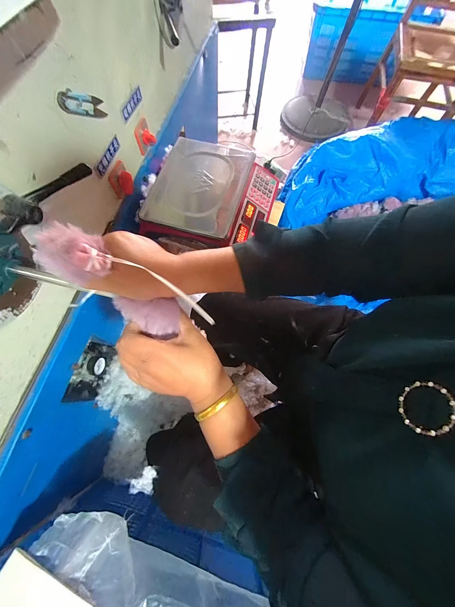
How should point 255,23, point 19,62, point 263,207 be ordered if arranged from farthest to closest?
point 255,23 > point 263,207 > point 19,62

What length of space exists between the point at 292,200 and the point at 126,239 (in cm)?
92.7

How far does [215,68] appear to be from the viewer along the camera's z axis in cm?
105.3

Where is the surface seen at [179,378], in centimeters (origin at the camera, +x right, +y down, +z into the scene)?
(-5.3, 8.2, 25.8)

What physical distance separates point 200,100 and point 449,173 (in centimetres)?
127.8

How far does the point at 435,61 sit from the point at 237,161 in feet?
4.34

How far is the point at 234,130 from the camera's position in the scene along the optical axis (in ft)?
4.80

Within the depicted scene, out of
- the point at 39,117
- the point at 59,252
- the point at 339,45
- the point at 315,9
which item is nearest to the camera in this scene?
the point at 59,252

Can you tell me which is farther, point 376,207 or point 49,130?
point 376,207

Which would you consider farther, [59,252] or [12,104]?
[12,104]

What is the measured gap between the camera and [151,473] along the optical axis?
0.41 meters

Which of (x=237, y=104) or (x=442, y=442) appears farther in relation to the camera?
(x=237, y=104)

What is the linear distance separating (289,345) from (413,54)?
1568mm

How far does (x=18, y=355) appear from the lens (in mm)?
386

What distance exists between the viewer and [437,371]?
0.17m

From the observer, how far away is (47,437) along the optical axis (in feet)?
1.94

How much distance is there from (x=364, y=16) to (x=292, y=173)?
1.23m

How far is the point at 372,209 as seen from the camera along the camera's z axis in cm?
119.9

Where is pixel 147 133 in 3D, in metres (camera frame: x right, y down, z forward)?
(-0.196, -0.414, 0.570)

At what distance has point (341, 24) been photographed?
1.42 metres

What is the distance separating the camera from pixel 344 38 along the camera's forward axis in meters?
1.48

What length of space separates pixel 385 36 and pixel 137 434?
2.49 meters

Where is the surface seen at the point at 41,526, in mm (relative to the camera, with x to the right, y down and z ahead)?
(-402, 481, 505)
